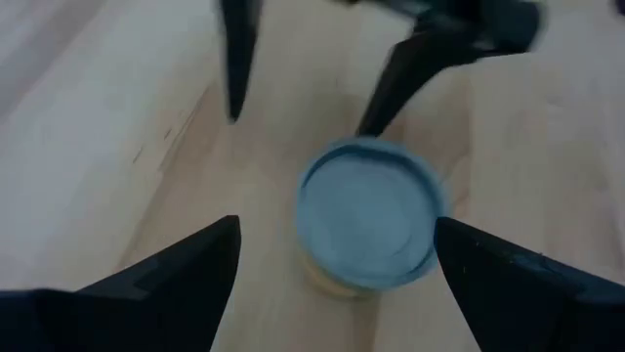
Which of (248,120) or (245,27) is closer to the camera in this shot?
(245,27)

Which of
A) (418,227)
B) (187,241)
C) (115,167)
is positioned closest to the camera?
(187,241)

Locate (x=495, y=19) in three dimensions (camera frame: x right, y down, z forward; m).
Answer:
(0.080, -0.071, 0.138)

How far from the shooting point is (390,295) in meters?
0.163

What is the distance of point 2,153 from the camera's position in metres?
0.179

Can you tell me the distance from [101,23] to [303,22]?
149 mm

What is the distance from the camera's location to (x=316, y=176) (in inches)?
5.47

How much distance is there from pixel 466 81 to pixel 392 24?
0.247 feet

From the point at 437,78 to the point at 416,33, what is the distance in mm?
95

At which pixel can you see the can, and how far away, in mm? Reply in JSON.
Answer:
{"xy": [369, 215], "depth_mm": 132}

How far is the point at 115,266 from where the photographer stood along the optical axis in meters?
0.158

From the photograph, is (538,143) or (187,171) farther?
(538,143)

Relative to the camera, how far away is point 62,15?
230 mm

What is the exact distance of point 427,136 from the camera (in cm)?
20.9

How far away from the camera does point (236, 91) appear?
6.49 inches

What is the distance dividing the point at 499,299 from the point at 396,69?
0.117m

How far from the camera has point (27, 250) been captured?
0.158m

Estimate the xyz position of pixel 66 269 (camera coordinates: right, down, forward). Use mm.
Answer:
(-123, 45, 155)
